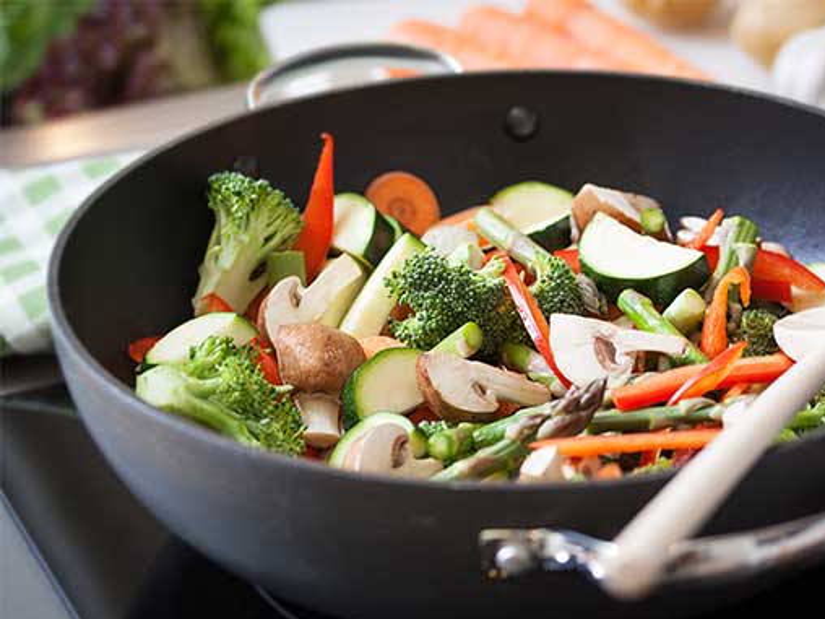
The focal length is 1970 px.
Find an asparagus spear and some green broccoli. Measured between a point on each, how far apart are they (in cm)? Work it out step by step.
Asparagus spear: at (530, 431), depth ≈ 63.5 cm
Green broccoli: at (226, 395), depth ≈ 66.4 cm
Offset across the image ≈ 10.2 cm
Depth offset = 66.4 - 63.5 = 2.9 cm
Total distance = sqrt(offset across the image^2 + depth offset^2) = sqrt(10.2^2 + 2.9^2) = 10.6 cm
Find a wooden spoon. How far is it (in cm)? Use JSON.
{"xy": [759, 426], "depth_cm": 56.2}
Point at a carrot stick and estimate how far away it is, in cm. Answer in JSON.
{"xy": [629, 442], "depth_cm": 63.0}
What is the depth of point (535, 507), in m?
0.559
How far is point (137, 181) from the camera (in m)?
0.773
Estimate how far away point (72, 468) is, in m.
0.769
